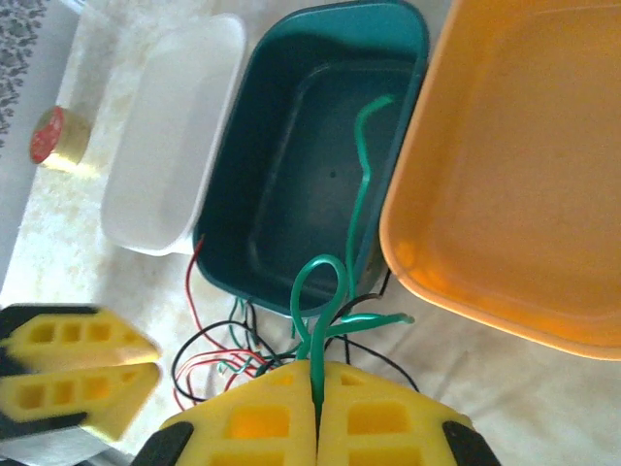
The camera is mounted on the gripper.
- Estimate the real-world distance between the surface at <555, 196> and the teal plastic tray at <281, 165>. In cm, please.
- About 23.3 centimetres
- camera to the surface at <257, 184> distance pls
In cm, please.
- About 37.2 centimetres
- Has the teal plastic tray at <281, 165> got more than 20 centimetres of space between it and the camera? True or false?
- True
- What depth would a depth sensor at the camera report for the surface at <124, 354> (cm)?
- About 18.8 centimetres
